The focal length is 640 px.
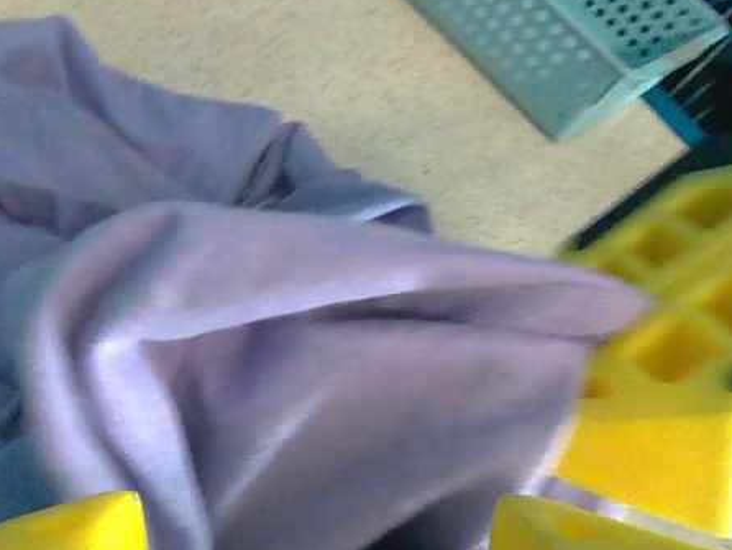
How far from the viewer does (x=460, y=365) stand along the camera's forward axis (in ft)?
0.359

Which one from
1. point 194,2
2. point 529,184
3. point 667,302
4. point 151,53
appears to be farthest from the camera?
point 529,184

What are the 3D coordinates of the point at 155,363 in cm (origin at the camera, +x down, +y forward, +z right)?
(1.5, 10.4, -3.5)

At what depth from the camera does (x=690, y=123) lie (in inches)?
26.49

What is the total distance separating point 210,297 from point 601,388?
67 mm

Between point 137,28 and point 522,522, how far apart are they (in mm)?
428

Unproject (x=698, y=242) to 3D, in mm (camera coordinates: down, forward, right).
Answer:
(-6, 119, 59)

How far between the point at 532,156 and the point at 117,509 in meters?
0.487

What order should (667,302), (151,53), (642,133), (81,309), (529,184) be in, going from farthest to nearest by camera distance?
(642,133)
(529,184)
(151,53)
(667,302)
(81,309)

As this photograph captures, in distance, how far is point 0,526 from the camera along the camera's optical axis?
7.3 cm

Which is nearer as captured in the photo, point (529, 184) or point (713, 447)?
point (713, 447)

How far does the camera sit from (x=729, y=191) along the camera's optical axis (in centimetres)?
12.3

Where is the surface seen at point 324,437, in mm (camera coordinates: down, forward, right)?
(28, 111, -7)

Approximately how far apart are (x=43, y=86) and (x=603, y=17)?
545 millimetres

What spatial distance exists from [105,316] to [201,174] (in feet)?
0.854

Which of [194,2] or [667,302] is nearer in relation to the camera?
[667,302]

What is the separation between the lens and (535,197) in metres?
0.494

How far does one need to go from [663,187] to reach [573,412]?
0.052 metres

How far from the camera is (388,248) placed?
0.104 m

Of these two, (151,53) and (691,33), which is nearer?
(151,53)

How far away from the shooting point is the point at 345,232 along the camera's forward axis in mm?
105

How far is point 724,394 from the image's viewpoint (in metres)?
0.098

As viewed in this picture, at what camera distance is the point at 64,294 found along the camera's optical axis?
0.091m
